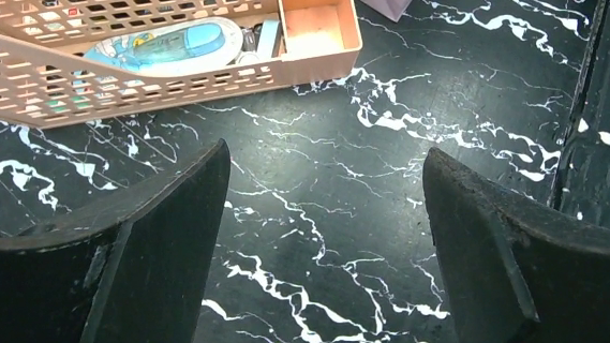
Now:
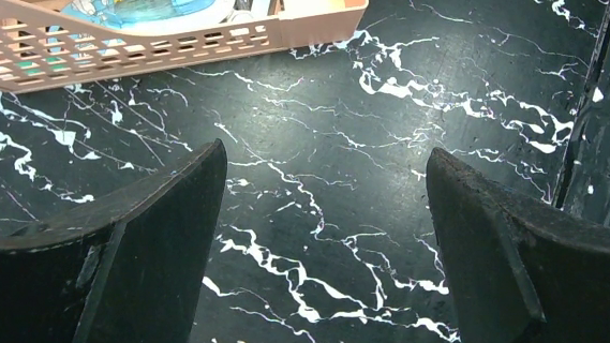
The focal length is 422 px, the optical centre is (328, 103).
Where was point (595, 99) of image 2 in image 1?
[580, 129]
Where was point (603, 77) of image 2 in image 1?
[587, 109]
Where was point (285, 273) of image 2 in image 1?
[288, 298]
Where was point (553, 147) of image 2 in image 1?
[542, 175]
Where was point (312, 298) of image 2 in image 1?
[314, 322]
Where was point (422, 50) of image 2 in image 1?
[416, 86]
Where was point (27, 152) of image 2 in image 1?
[50, 183]
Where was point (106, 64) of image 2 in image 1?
[125, 102]
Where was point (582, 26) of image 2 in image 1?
[565, 61]
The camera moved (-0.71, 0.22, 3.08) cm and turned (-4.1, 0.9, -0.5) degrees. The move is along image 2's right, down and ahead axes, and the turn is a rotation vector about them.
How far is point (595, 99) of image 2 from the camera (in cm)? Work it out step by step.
Match in image 1: (580, 129)
Lens distortion: small
Without the rotation = (580, 129) rotated by (4.1, -0.9, 0.5) degrees = (570, 101)
Shift in x = 570 − 595 = -25 px
Pixels from centre = 570 − 328 = 242 px
Depth = (focal length × move right − pixels from centre × move ahead) / shift = (422 × (-0.71) − 242 × 3.08) / (-25) = (-299.62 − 745.36) / (-25) = -1044.98 / (-25) = 41.8 cm
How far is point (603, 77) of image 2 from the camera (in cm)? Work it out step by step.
Match in image 1: (587, 109)
Lens distortion: small
Without the rotation = (587, 109) rotated by (4.1, -0.9, 0.5) degrees = (578, 81)
Shift in x = 578 − 603 = -25 px
Pixels from centre = 578 − 328 = 250 px
Depth = (focal length × move right − pixels from centre × move ahead) / shift = (422 × (-0.71) − 250 × 3.08) / (-25) = (-299.62 − 770) / (-25) = -1069.62 / (-25) = 42.8 cm
